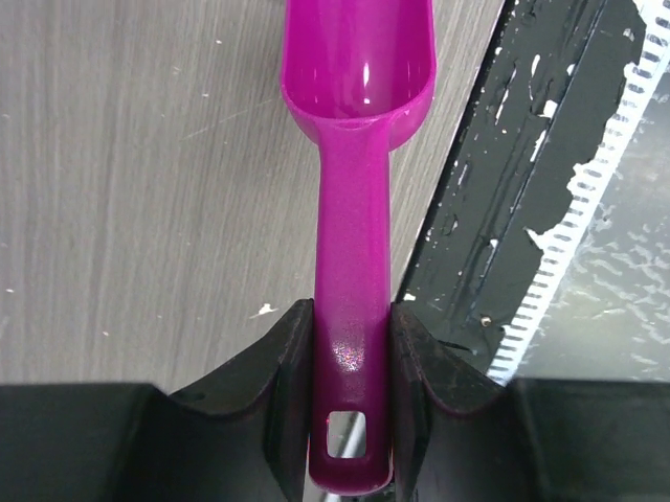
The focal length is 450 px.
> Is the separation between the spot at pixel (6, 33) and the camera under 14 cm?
Nope
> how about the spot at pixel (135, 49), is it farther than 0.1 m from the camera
Yep
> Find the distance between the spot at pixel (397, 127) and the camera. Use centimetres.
~15.6 cm
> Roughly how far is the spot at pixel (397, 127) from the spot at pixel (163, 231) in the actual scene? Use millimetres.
~237 mm
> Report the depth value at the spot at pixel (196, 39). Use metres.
~0.293 m
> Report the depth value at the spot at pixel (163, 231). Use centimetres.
~33.9 cm
